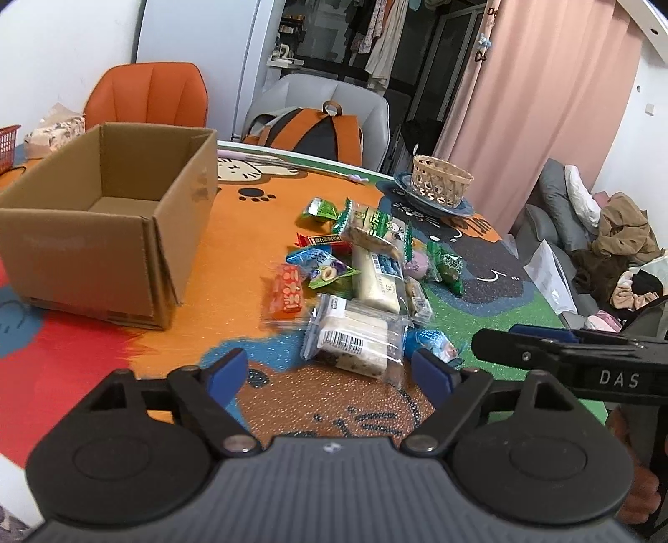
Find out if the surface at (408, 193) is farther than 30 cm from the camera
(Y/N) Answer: Y.
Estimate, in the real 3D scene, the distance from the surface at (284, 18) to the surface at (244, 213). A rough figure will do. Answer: About 310 cm.
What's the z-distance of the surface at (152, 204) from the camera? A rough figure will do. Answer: About 32 cm.
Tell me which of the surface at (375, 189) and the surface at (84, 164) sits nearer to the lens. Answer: The surface at (84, 164).
